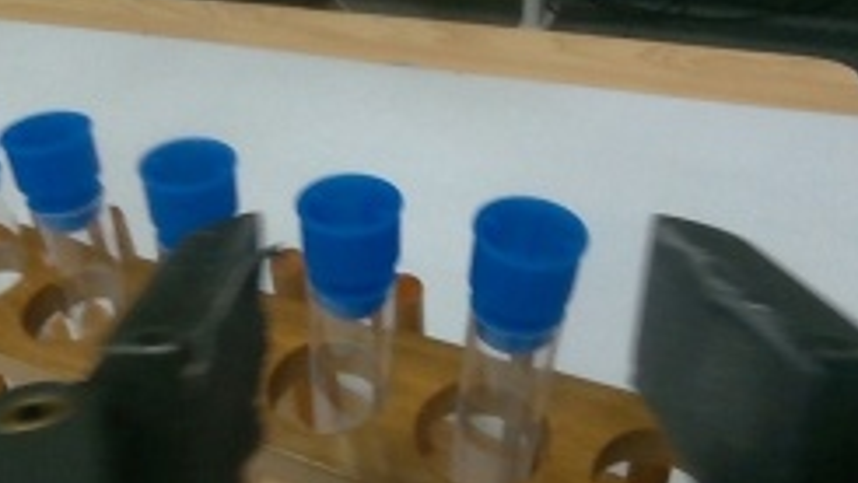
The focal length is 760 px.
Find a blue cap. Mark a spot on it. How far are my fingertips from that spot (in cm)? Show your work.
Where the fingertips would meet: at (436, 277), depth ≈ 11.2 cm
Blue cap: at (348, 208), depth ≈ 11.9 cm
Ahead = object depth − fingertip depth = 11.9 − 11.2 = 0.7 cm
Right of the fingertips ≈ -1.3 cm
Down from the fingertips ≈ -1.0 cm
Total distance = √(ahead² + right² + down²) = √(0.7² + (-1.3)² + (-1.0)²) = 1.8 cm
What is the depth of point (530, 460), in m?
0.12
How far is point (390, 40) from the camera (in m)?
0.48
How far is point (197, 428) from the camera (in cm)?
7.1
